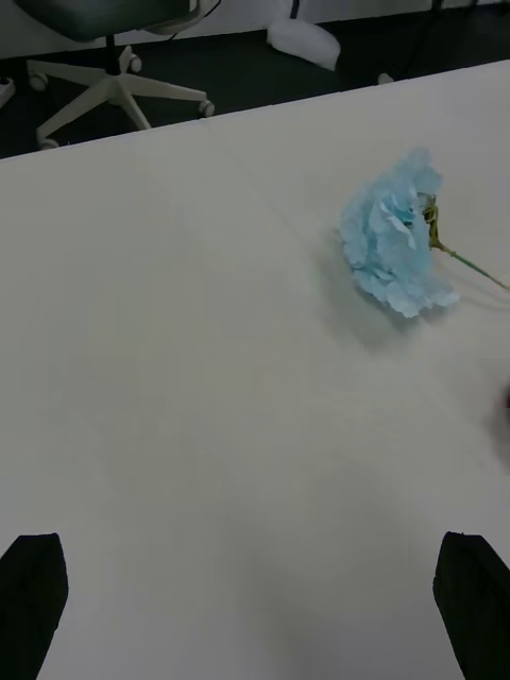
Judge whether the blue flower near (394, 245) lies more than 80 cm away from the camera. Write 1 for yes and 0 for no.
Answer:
0
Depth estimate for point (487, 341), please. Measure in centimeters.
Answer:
41.1 cm
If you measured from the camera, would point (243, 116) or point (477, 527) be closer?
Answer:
Point (477, 527)
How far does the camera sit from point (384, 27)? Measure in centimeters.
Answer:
245.5 cm
